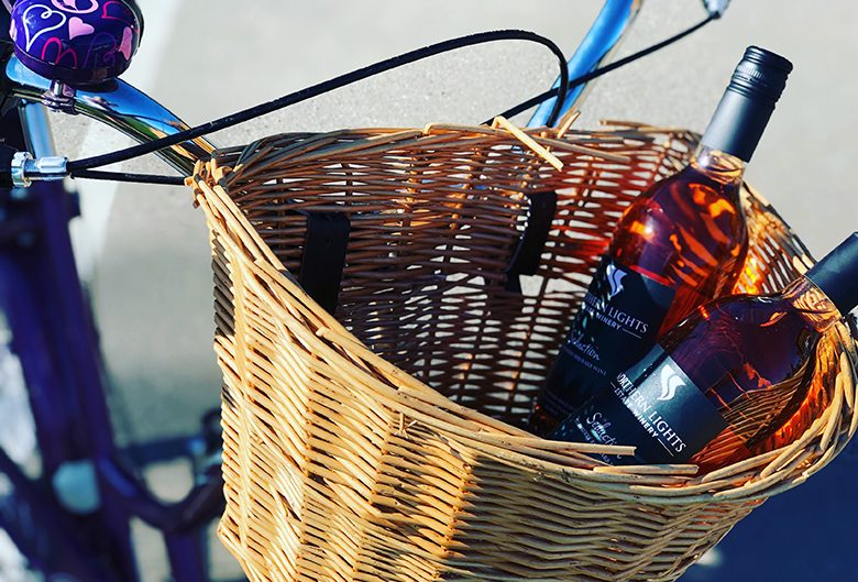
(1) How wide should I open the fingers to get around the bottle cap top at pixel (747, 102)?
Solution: 2.8 cm
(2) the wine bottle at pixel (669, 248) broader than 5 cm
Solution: yes
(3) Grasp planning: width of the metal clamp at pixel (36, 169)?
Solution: 1.5 cm
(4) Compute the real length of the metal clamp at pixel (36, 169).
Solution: 2.8 cm
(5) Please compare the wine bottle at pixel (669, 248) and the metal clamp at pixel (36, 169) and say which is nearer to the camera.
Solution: the metal clamp
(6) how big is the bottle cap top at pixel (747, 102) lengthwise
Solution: 6.0 cm
